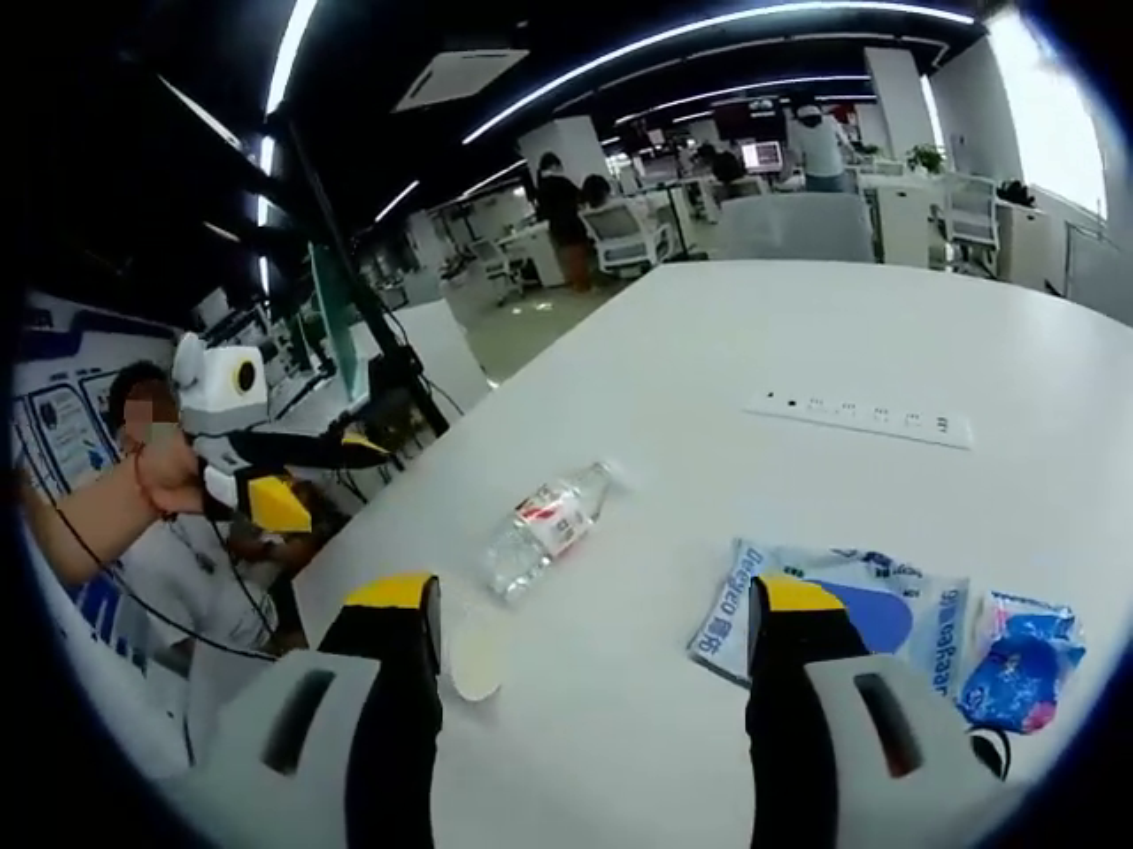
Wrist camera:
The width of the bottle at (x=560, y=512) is 0.06 m.
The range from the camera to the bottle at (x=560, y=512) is 0.32 m.
